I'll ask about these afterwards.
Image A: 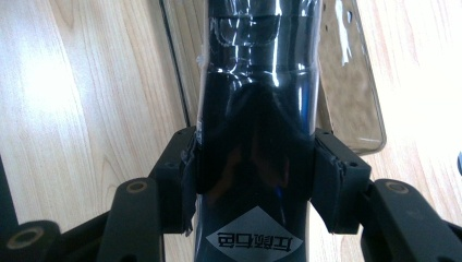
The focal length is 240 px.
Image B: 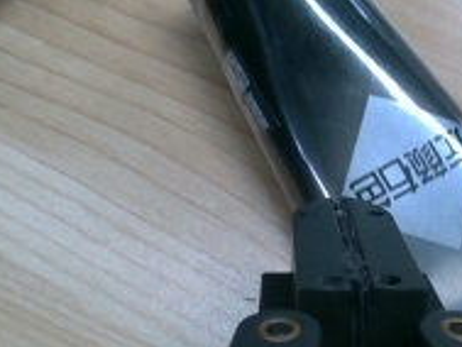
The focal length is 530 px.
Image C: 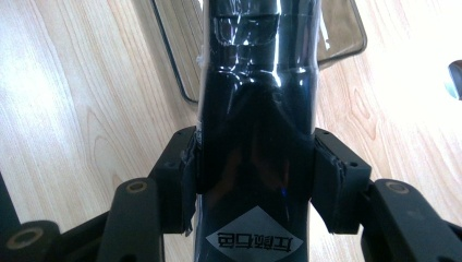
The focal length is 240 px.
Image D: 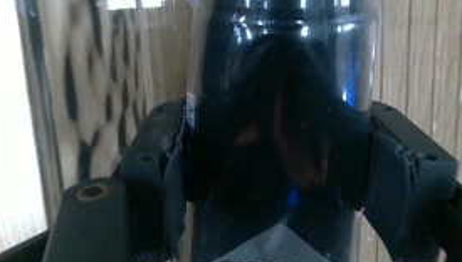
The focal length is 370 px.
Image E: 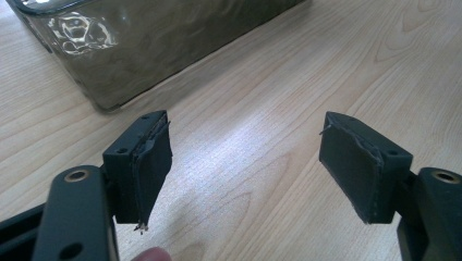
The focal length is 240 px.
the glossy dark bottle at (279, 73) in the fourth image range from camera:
2.9 inches
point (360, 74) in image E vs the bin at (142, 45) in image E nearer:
the bin at (142, 45) in image E
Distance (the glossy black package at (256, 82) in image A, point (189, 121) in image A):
7.3 inches
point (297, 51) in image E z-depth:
8.5 inches
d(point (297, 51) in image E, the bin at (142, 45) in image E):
5.4 inches
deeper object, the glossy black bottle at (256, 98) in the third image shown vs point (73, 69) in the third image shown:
point (73, 69) in the third image shown
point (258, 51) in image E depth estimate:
8.2 inches
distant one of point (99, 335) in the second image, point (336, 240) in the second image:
point (99, 335) in the second image
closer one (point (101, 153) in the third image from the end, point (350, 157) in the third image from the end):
point (350, 157) in the third image from the end
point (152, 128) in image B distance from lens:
6.0 inches
